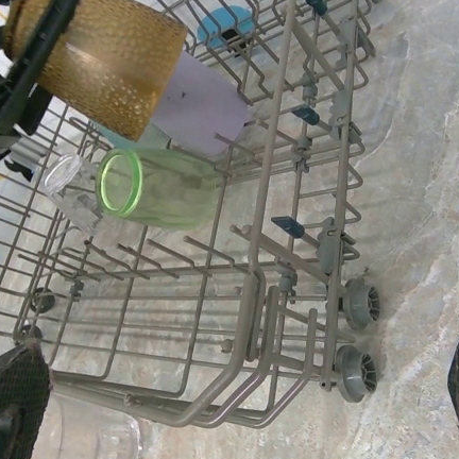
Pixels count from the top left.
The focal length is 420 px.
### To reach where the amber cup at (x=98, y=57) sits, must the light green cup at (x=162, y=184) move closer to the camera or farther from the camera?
closer

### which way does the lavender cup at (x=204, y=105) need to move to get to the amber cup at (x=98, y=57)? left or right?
left

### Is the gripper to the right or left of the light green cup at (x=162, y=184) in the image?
right

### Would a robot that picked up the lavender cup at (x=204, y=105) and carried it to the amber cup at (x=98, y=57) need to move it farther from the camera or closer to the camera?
closer

